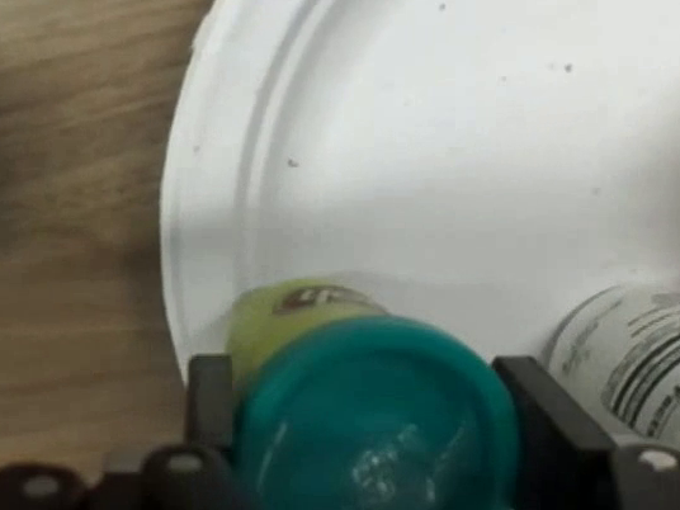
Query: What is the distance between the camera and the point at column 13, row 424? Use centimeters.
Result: I'd estimate 21.9 centimeters.
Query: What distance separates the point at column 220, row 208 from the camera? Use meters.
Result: Approximately 0.196 meters.
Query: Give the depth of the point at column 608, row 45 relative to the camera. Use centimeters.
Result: 22.2 centimeters.
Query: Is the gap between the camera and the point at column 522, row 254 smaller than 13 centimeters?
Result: no
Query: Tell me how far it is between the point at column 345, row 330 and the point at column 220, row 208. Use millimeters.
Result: approx 54 millimeters
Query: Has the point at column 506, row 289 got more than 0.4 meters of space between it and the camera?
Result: no
